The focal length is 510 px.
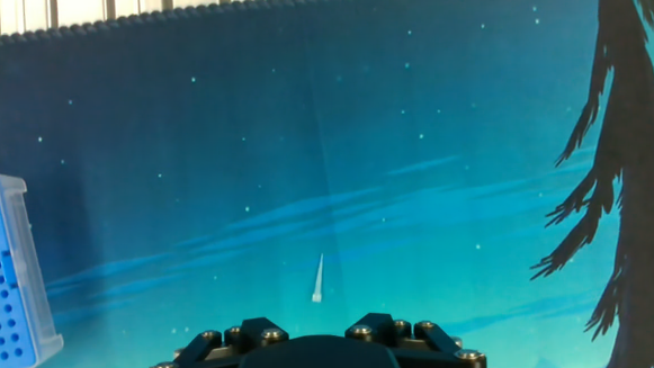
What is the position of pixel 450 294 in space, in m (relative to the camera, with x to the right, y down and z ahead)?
(0.085, 0.076, 0.349)

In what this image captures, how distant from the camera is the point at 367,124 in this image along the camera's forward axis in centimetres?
35.3

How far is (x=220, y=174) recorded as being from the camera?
1.147ft

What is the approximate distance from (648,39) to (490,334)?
234mm

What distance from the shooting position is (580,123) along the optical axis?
1.168ft

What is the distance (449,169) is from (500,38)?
3.84 inches

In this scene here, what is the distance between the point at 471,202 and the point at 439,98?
0.246 ft

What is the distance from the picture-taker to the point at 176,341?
0.344 m

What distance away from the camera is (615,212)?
35.4 cm

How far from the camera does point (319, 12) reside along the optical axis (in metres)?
0.355

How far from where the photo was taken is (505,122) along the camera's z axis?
13.98 inches

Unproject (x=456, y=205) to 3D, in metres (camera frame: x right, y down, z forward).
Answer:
(0.089, 0.015, 0.352)

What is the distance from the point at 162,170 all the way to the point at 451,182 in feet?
0.655

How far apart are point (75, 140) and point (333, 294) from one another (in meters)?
0.206

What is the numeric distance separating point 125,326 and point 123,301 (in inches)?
0.69

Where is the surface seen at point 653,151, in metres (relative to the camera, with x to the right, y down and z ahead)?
(0.227, -0.023, 0.356)

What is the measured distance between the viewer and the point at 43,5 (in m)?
0.353

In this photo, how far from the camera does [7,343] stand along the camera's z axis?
1.004ft
